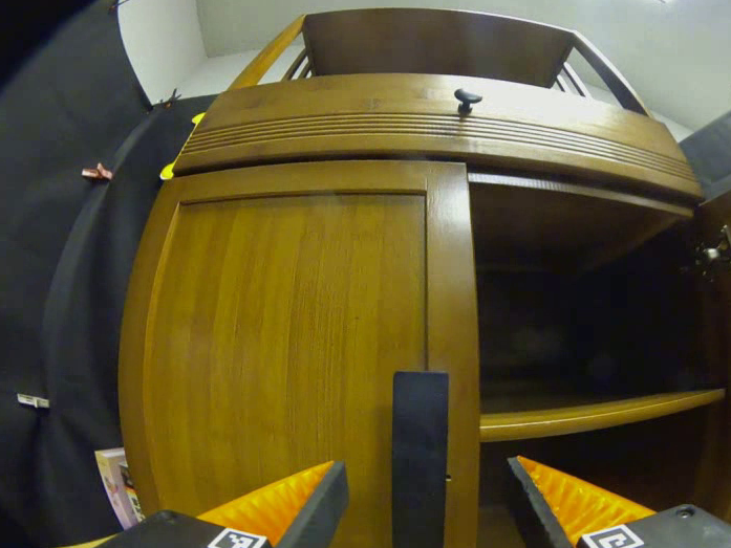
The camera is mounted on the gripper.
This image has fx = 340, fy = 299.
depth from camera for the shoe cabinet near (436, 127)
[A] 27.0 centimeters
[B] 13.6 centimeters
A
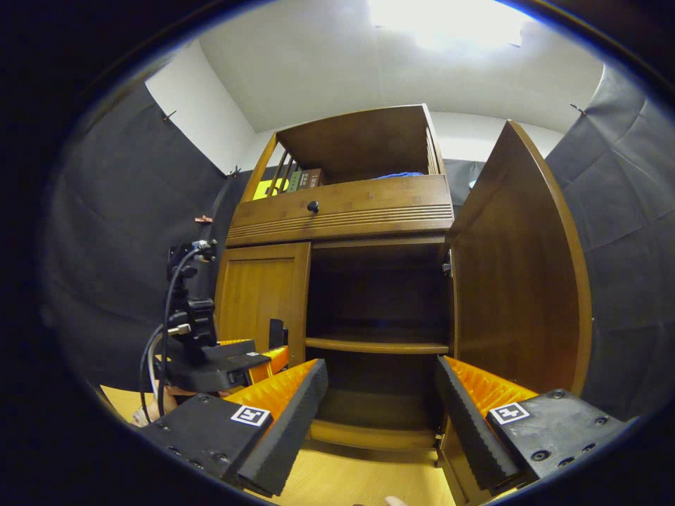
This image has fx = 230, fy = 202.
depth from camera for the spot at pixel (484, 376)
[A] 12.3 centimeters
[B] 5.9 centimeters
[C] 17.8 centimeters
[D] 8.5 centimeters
D
